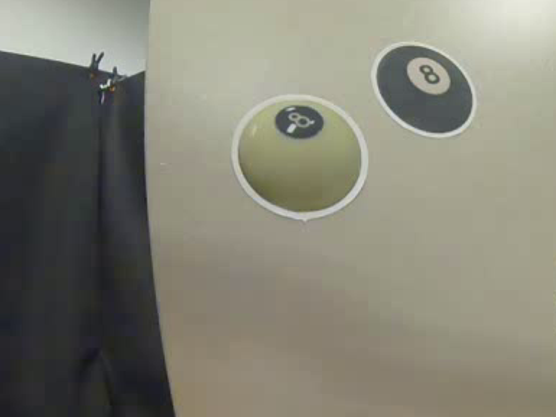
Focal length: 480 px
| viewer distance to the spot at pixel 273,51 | 16.3 centimetres |
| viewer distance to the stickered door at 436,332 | 14.6 centimetres |
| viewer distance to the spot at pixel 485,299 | 15.1 centimetres |
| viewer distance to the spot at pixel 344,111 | 16.0 centimetres |
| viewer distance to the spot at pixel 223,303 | 13.9 centimetres |
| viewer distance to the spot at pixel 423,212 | 15.4 centimetres |
